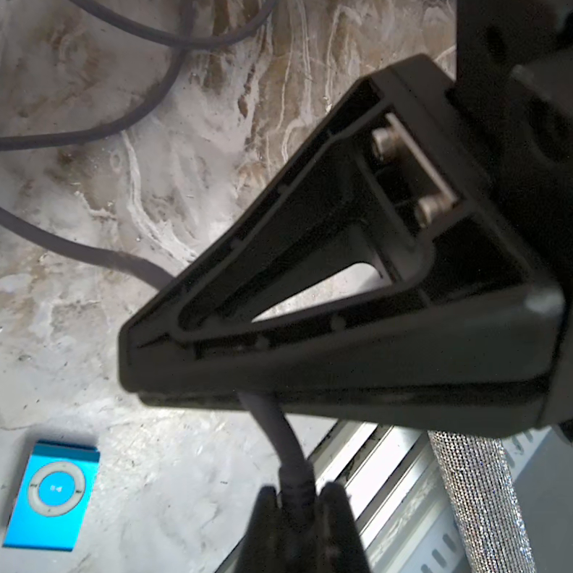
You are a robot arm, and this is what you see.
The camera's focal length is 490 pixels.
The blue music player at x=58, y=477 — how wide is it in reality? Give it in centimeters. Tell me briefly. The width of the blue music player at x=58, y=477 is 2.8 centimeters.
